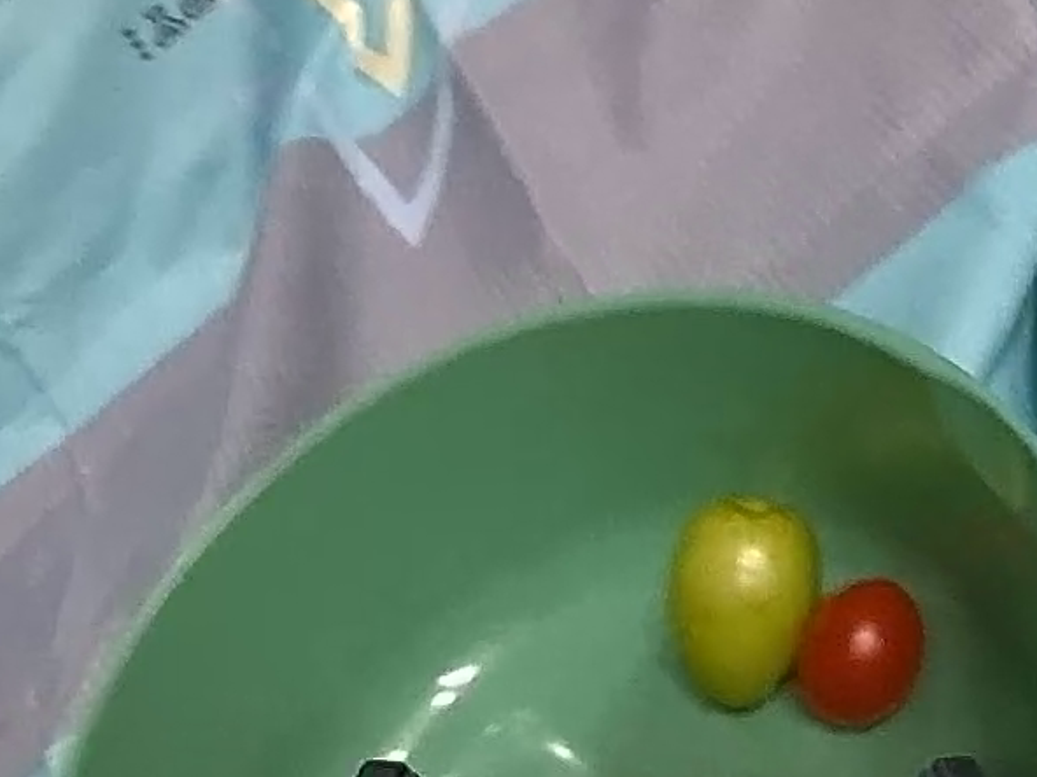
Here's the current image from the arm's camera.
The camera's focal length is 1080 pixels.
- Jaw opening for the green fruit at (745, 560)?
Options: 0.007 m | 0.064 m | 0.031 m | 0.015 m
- 0.031 m
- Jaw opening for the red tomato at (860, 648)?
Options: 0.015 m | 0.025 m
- 0.025 m
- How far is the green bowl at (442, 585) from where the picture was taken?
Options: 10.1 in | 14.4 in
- 10.1 in
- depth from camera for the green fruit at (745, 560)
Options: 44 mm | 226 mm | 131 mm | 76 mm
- 226 mm
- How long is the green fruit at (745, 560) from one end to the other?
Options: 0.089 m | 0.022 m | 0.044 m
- 0.044 m
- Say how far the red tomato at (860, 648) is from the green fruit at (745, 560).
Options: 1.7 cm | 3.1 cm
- 3.1 cm
